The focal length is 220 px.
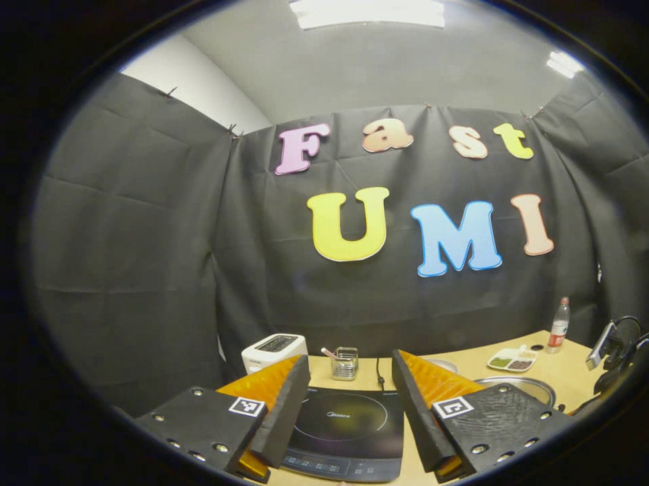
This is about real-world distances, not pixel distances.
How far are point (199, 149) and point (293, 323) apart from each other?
1224 millimetres

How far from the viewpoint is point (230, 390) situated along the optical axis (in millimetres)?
86

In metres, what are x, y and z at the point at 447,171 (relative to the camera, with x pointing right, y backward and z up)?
(0.545, -0.816, 0.380)

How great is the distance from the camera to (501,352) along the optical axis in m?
0.48

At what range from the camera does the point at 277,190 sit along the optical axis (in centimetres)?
105.0

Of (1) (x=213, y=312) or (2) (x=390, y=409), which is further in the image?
(1) (x=213, y=312)

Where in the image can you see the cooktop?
(345, 432)

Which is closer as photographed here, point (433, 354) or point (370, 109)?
point (433, 354)

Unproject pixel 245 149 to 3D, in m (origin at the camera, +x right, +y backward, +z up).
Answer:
(-0.526, -1.215, 0.681)

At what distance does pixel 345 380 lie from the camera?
0.58 metres

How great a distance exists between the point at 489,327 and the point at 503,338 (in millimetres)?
116

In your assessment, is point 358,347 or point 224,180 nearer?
point 358,347

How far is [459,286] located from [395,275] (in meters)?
0.27

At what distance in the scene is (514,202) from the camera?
2.264 ft

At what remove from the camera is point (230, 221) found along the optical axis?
3.534 feet

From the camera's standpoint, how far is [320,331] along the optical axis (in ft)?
2.81

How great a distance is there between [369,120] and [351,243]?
0.79 metres

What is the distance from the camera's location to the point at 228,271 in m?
1.02
